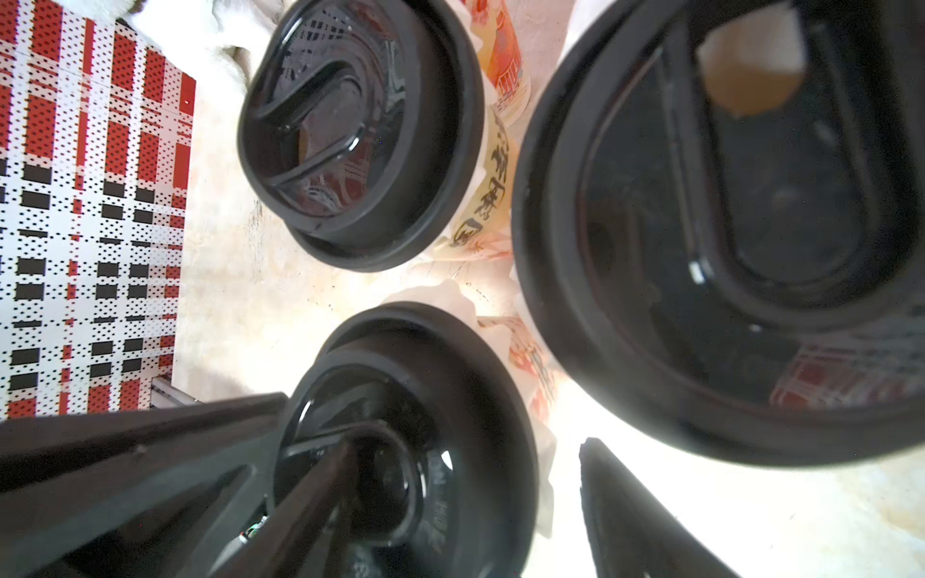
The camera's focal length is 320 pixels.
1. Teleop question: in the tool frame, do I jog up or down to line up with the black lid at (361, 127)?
up
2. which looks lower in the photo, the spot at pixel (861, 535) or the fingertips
the spot at pixel (861, 535)
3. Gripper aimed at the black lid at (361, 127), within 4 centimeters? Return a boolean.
false
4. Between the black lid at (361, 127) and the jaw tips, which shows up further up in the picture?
the black lid at (361, 127)
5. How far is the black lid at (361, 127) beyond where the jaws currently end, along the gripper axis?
3.9 centimeters
